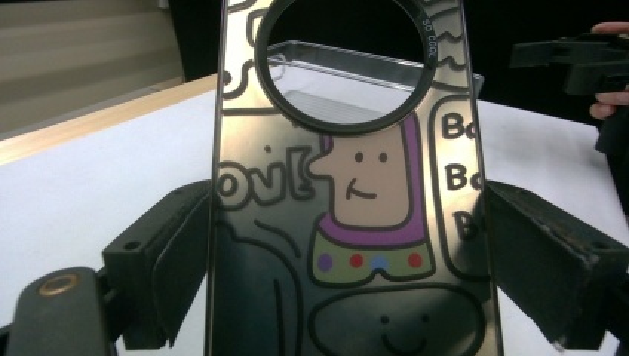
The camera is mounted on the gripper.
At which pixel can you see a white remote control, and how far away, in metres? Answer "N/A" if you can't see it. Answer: N/A
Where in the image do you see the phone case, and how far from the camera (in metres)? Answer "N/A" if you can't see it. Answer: x=349, y=223, 0.080 m
